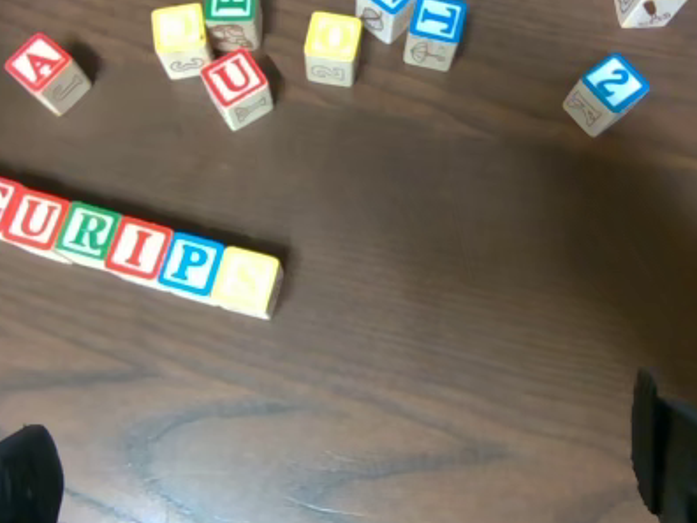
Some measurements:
> In gripper-forward terms, how far away is the yellow-bordered cube seen at (333, 29) from the tips in centimetres? No need to be exact.
28
> What vertical correction in the tool frame aligns the tool tip with the yellow-bordered cube seen at (333, 29) in centimetres? No need to be exact.
5 up
